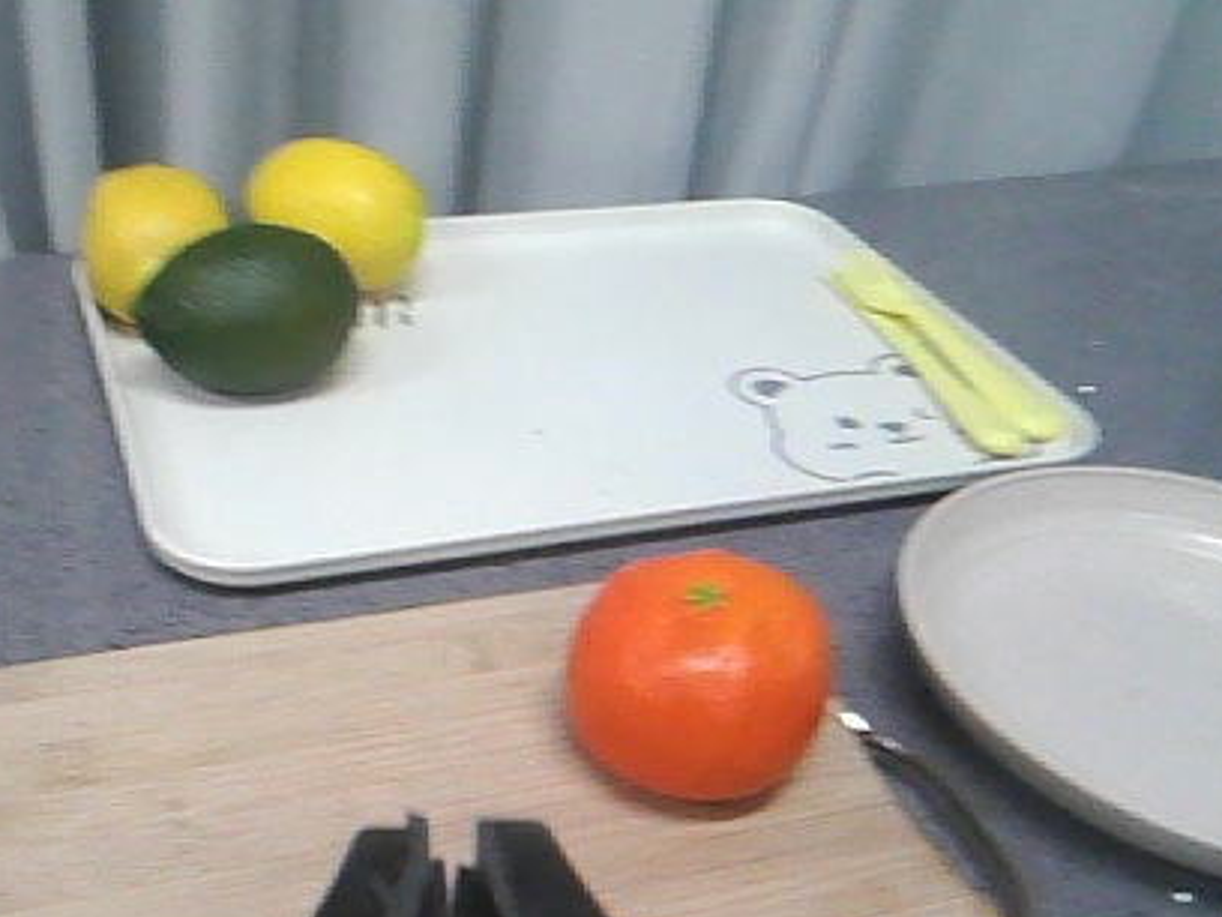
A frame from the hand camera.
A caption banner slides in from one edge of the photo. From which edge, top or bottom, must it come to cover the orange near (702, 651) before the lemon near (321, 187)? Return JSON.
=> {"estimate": "bottom"}
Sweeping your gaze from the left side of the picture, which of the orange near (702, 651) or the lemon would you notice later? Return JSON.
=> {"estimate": "the orange"}
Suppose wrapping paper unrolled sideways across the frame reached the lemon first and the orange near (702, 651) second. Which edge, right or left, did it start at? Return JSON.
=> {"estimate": "left"}
